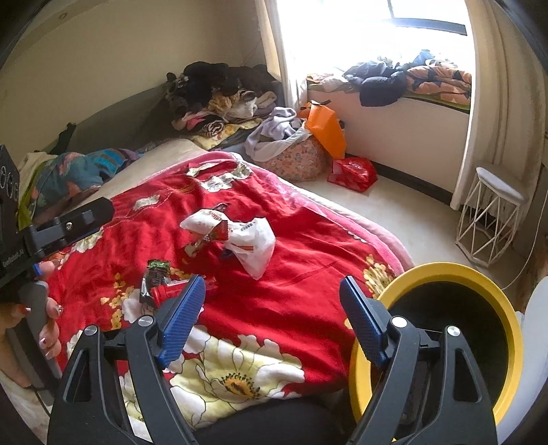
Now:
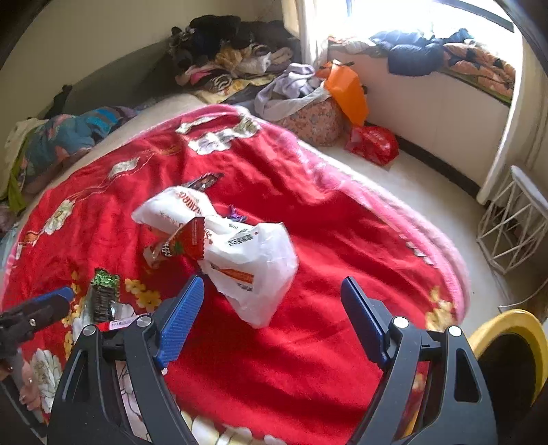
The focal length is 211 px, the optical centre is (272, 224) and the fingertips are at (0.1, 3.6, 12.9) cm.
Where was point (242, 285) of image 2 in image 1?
[248, 249]
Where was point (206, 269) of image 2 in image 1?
[229, 246]
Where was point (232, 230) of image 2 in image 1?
[242, 225]
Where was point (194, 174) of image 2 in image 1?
[210, 204]
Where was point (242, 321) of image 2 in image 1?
[247, 279]
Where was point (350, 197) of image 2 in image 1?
[310, 210]
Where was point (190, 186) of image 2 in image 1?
[212, 209]
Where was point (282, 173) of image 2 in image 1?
[267, 201]
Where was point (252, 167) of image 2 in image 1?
[248, 198]
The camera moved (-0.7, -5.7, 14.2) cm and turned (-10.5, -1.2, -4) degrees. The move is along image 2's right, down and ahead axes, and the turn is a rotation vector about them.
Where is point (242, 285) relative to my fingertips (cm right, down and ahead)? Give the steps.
Match in image 1: (248, 249)
Lens distortion: small
With the camera's turn undone = (248, 249) rotated by (10.5, 1.2, 4) degrees = (252, 209)
Parallax in y = 209 - 285 = -76 px
Pixels from centre = 209 - 224 = -15 px
Depth = (focal length * move down - pixels from centre * move ahead) / parallax = (211 * (-5.7) - (-15) * 14.2) / (-76) = (-1202.7 - (-213)) / (-76) = -989.7 / (-76) = 13.0 cm
Right of the camera ~ -1.9 cm
Down from the camera ~ 3.9 cm
From the fingertips = (right, down, depth) - fingertips = (-1.9, 3.9, 13.0) - (0.1, 3.6, 12.9) = (-2.0, 0.3, 0.1) cm
If I closed now, would that point be between the fingertips? maybe
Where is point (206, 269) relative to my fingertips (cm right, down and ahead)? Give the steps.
Match in image 1: (229, 246)
Lens distortion: small
With the camera's turn undone = (229, 246) rotated by (10.5, 1.2, 4) degrees = (234, 204)
Parallax in y = 204 - 269 = -65 px
Pixels from centre = 204 - 224 = -20 px
Depth = (focal length * move down - pixels from centre * move ahead) / parallax = (211 * (-5.7) - (-20) * 14.2) / (-65) = (-1202.7 - (-284)) / (-65) = -918.7 / (-65) = 14.1 cm
Right of the camera ~ -4.7 cm
Down from the camera ~ 3.2 cm
From the fingertips = (right, down, depth) - fingertips = (-4.7, 3.2, 14.1) - (0.1, 3.6, 12.9) = (-4.8, -0.4, 1.2) cm
If I closed now, would that point be between the fingertips? maybe
